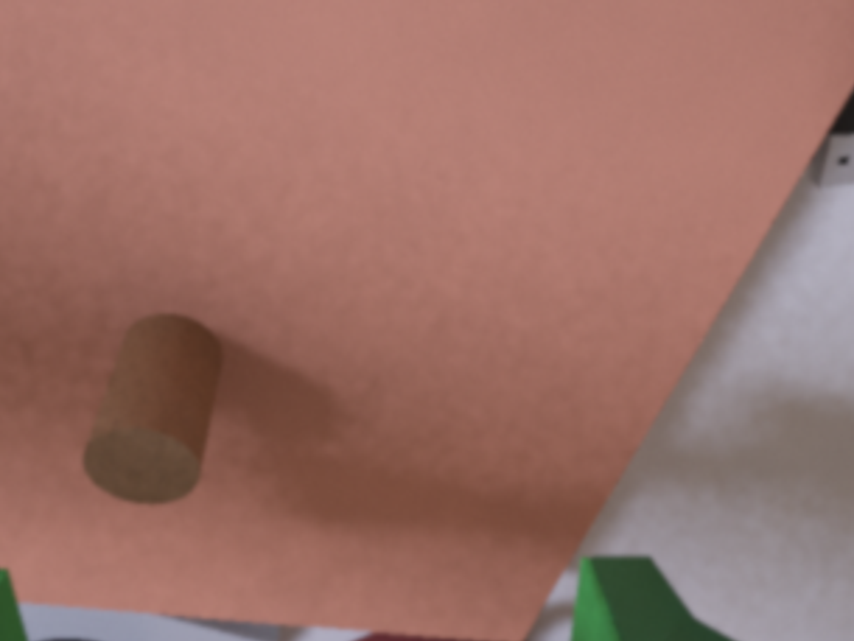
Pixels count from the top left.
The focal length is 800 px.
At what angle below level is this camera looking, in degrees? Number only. 52
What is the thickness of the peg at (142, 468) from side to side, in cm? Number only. 2
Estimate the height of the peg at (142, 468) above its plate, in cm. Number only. 3
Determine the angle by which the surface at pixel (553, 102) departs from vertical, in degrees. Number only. 90
